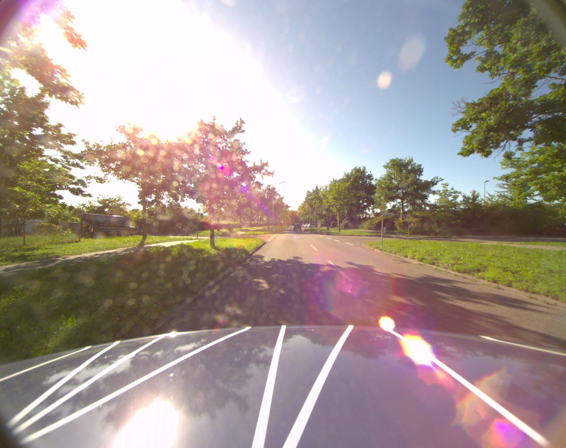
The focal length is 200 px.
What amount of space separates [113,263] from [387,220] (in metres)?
37.3

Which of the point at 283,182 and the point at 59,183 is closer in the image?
the point at 59,183

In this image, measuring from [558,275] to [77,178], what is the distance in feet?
84.8

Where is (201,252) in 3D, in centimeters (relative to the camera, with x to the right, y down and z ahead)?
(-429, 138, 1032)

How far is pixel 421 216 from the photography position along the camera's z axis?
2709 cm

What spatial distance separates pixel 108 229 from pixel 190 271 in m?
20.8

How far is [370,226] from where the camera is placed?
37133 millimetres

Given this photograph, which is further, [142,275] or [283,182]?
[283,182]

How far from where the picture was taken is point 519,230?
25254 mm

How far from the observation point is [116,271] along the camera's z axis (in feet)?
21.3

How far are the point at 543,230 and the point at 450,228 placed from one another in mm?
8722

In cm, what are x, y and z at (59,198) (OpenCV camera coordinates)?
(-1430, -173, 1266)

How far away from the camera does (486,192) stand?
28.7 m

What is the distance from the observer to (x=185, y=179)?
10.6 metres

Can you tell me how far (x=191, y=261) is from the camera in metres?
8.28

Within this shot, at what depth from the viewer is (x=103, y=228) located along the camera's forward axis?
67.1 ft

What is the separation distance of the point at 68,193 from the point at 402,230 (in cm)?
3580

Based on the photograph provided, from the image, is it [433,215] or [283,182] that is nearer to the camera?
[433,215]

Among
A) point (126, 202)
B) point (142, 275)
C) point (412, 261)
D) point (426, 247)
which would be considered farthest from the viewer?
point (126, 202)

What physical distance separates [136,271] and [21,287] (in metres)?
2.32

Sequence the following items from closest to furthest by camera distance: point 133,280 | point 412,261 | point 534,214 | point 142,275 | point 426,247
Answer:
point 133,280 → point 142,275 → point 412,261 → point 426,247 → point 534,214

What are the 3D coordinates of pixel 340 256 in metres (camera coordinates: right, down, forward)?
(2.82, 1.52, 9.89)

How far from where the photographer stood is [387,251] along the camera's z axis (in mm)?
11292
